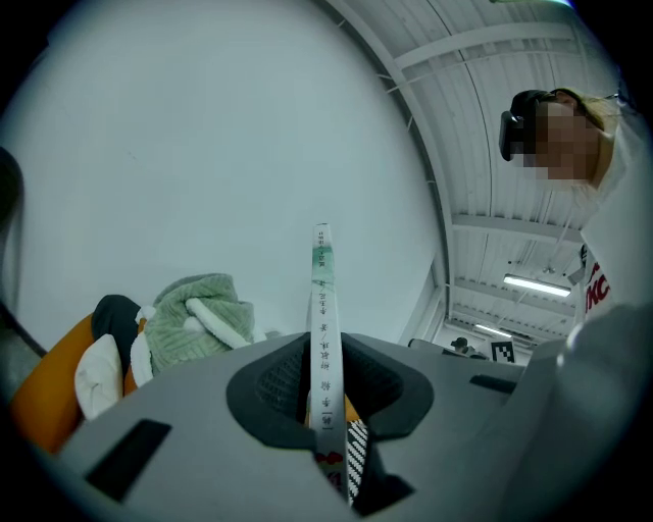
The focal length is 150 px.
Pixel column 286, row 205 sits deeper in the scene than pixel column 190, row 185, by 20.3 centimetres.
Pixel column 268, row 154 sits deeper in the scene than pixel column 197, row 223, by 10.0 centimetres.
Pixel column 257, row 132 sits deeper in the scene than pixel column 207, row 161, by 7.2 centimetres.
